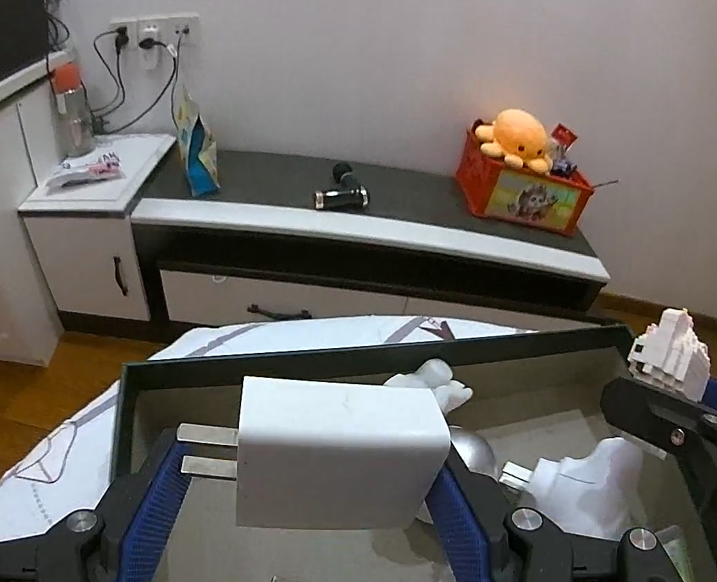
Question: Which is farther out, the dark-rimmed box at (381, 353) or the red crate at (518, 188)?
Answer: the red crate

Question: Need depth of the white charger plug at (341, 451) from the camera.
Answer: 3.3 inches

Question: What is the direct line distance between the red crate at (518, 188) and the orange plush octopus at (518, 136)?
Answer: 5.2 inches

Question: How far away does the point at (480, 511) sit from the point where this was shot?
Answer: 3.0 inches

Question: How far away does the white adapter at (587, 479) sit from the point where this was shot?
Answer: 6.2 inches

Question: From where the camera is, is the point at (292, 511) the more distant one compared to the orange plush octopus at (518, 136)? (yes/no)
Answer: no

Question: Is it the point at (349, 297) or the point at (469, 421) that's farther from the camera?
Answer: the point at (349, 297)

